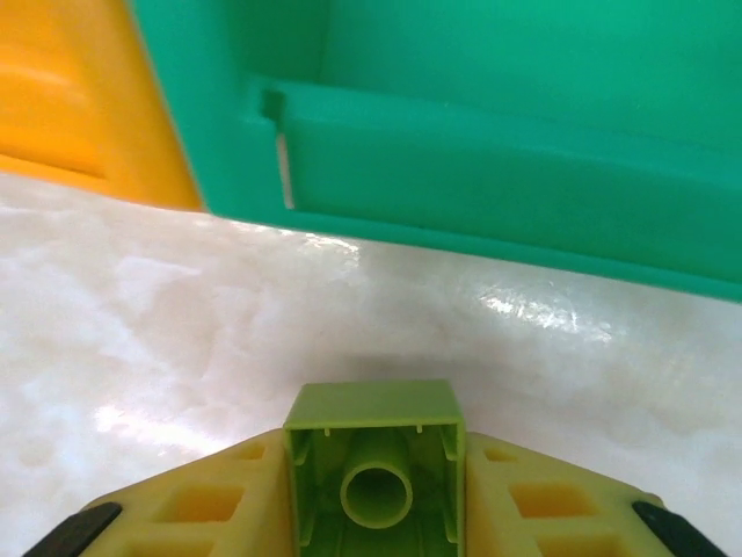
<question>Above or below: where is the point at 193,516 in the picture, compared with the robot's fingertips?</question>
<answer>below</answer>
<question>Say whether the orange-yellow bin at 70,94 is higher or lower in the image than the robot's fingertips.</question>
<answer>higher</answer>
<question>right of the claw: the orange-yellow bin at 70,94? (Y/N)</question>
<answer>N</answer>
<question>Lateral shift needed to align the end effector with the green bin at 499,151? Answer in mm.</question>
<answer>right by 17 millimeters</answer>
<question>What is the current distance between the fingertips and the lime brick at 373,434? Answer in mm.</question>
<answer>8 millimeters</answer>
